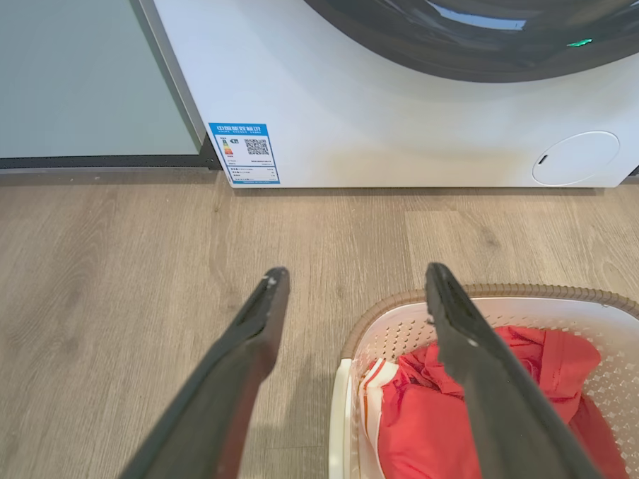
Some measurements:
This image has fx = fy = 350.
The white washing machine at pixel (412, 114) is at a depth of 0.377 m.
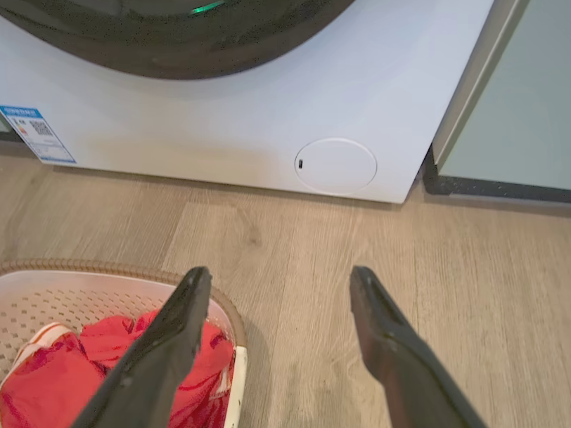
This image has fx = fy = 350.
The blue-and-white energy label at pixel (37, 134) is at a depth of 0.502 m.
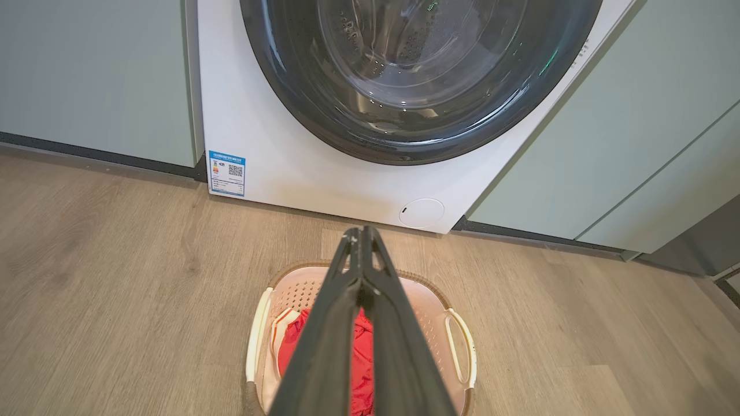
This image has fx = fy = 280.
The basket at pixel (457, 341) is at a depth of 0.428 m.
